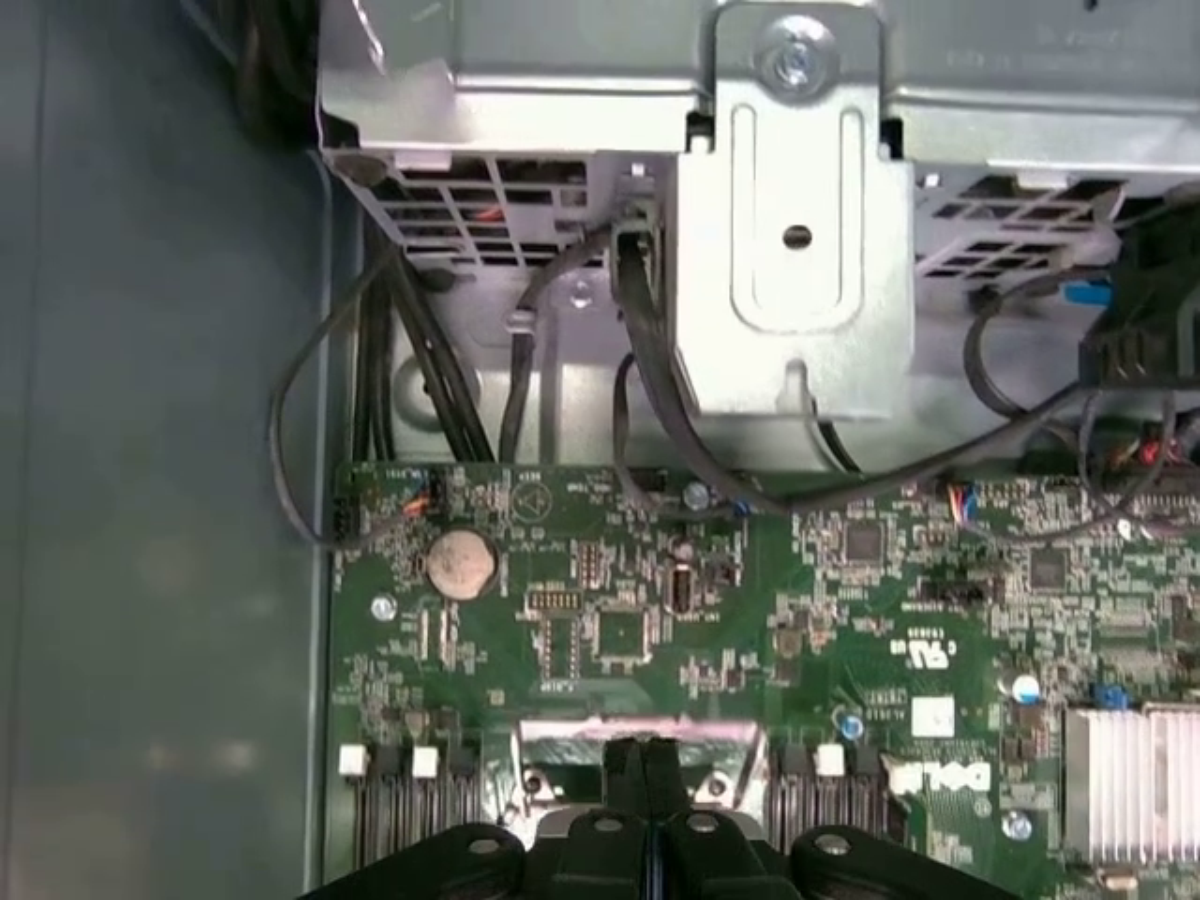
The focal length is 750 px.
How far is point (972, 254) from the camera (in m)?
0.211
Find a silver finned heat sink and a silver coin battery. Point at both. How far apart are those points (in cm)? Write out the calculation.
Silver finned heat sink: pixel (1137, 779), depth ≈ 22.0 cm
Silver coin battery: pixel (460, 557), depth ≈ 22.1 cm
Difference across the image ≈ 21.3 cm
Depth difference = 22.1 - 22.0 = 0.1 cm
Total distance = sqrt(difference across the image^2 + depth difference^2) = sqrt(21.3^2 + 0.1^2) = 21.3 cm
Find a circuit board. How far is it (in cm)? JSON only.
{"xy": [619, 619], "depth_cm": 22.7}
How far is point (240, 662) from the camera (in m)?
0.173
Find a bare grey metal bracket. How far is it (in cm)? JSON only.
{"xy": [795, 244], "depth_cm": 14.9}
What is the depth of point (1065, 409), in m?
0.229
